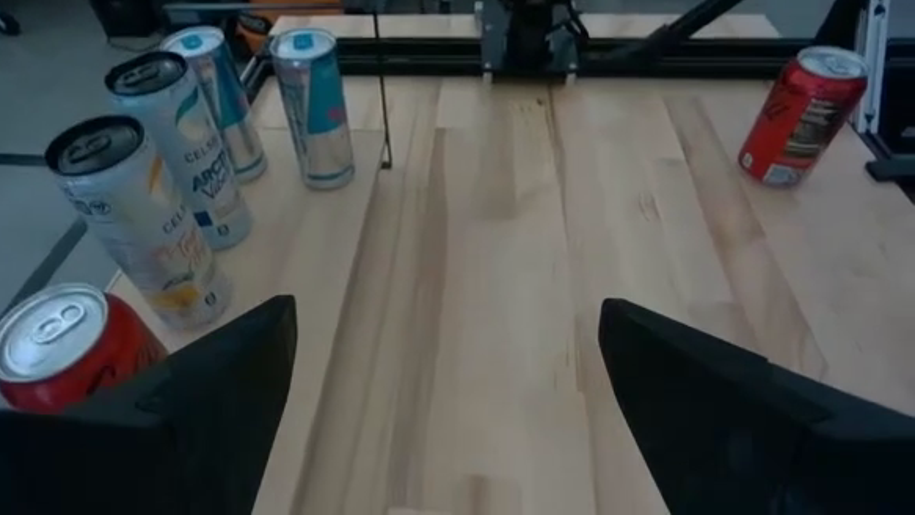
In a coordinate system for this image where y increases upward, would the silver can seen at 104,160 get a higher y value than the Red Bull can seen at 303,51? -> no
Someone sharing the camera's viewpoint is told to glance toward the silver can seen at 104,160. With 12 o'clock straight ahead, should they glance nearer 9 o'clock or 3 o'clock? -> 9 o'clock
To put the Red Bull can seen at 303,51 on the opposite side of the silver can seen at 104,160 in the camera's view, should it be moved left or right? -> left
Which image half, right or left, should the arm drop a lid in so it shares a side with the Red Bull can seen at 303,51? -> left
